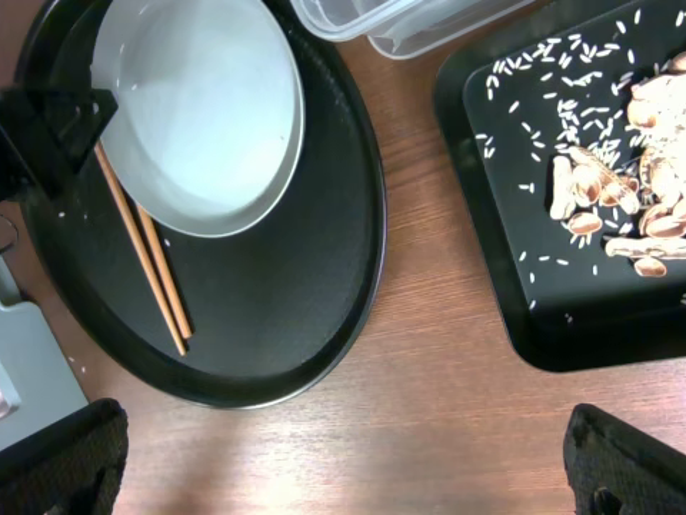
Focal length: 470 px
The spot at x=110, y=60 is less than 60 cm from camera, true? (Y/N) Y
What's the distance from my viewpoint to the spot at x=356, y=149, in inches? 12.2
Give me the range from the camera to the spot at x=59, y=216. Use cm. 44.6
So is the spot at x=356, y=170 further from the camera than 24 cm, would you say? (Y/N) Y
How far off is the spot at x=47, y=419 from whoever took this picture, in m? 0.486
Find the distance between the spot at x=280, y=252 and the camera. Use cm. 35.8
